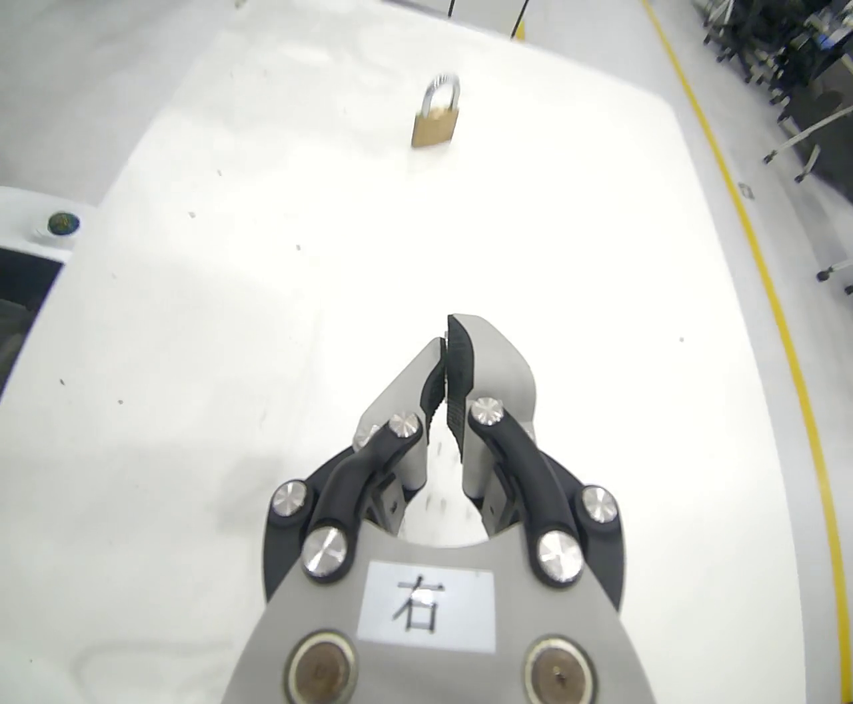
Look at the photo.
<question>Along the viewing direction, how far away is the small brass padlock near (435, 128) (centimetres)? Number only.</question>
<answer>29.1</answer>
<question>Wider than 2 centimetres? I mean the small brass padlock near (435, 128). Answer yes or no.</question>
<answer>Yes.</answer>
